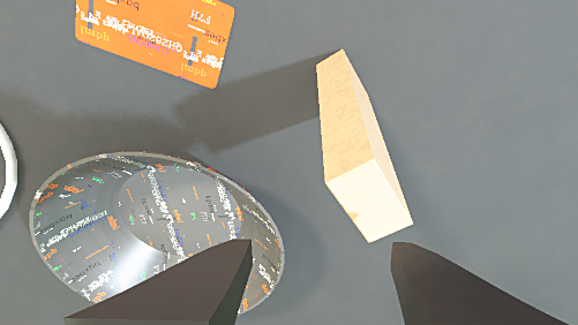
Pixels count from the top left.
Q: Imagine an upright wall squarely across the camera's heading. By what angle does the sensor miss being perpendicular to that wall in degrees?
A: 32
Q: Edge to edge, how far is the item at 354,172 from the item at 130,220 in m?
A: 0.072
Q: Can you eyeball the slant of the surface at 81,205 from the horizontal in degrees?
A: 49
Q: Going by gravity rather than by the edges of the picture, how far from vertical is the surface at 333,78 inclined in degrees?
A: 0
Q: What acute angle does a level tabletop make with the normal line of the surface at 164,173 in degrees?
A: 90
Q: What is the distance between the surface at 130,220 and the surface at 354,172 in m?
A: 0.246
